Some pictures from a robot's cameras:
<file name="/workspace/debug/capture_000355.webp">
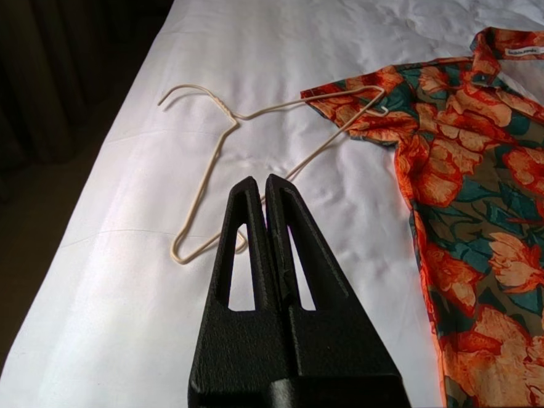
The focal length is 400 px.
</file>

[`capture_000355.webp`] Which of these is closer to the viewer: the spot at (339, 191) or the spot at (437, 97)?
spot at (339, 191)
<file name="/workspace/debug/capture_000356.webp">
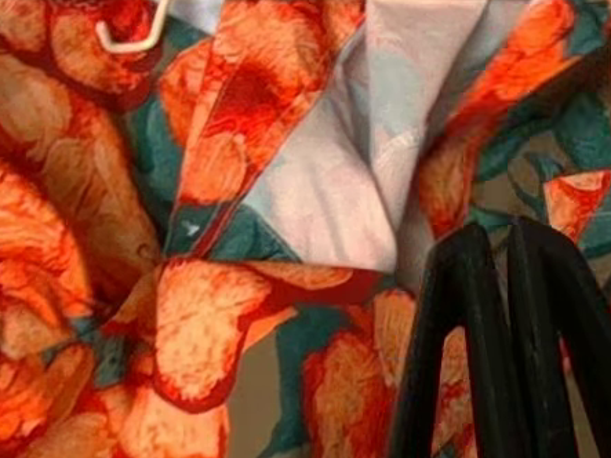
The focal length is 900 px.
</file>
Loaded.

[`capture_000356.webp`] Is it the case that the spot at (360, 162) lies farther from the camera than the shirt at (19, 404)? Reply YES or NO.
YES
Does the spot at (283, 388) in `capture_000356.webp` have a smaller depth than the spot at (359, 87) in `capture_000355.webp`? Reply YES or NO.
YES
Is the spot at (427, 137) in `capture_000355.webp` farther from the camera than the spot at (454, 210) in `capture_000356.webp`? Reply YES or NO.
YES
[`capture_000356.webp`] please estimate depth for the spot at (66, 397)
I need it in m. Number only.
0.256
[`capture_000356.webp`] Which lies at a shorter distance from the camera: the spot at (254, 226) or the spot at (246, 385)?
spot at (246, 385)
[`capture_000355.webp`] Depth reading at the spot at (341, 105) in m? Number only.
0.561
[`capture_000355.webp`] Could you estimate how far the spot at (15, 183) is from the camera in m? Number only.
1.181
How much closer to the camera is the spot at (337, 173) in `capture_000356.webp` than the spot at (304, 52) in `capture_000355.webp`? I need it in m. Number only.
0.346
